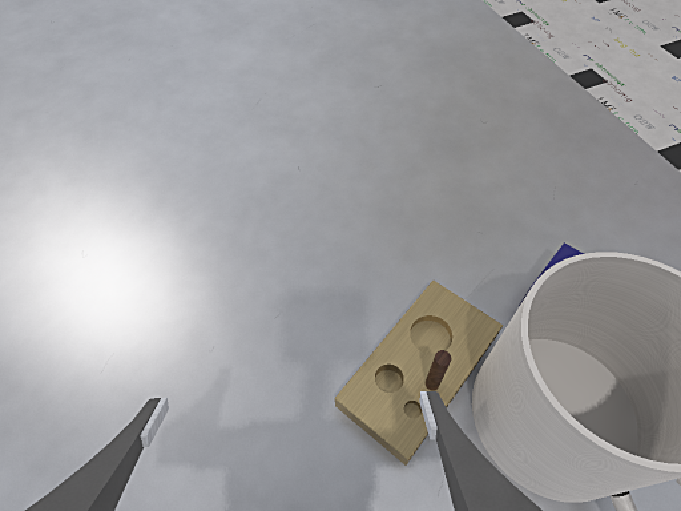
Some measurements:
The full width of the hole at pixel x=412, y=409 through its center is 1 centimetre.
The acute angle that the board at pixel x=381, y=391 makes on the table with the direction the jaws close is 49°.
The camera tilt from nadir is 34°.
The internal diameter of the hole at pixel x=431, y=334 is 3 centimetres.
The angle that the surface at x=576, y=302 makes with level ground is 90°.
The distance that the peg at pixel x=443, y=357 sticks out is 4 centimetres.
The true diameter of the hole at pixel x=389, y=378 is 2 centimetres.
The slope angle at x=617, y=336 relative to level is 90°.
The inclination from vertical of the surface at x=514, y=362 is 0°.
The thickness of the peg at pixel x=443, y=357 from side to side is 1 centimetre.
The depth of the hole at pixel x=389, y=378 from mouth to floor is 1 centimetre.
